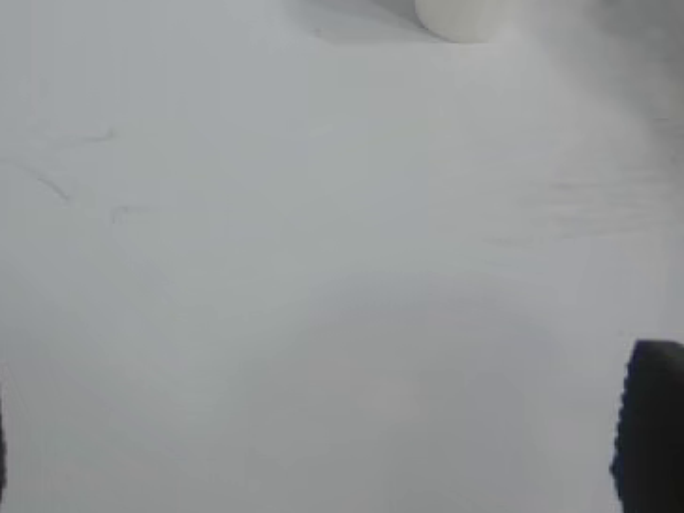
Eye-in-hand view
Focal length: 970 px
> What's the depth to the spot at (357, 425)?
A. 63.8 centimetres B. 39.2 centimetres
B
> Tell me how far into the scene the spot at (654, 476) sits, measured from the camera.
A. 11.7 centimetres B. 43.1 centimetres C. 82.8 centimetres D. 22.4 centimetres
A
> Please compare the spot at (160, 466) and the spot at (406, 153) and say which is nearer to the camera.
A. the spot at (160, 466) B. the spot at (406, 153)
A
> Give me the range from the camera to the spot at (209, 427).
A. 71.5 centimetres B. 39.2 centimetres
B
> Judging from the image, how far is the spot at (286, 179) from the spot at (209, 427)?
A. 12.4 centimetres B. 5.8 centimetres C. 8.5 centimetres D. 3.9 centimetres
A
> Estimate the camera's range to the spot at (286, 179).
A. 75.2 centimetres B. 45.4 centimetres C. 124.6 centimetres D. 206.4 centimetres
B
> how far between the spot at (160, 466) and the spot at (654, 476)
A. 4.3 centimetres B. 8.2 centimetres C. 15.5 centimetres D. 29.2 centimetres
D
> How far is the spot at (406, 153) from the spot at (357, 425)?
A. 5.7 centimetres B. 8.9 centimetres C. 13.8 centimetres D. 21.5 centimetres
C
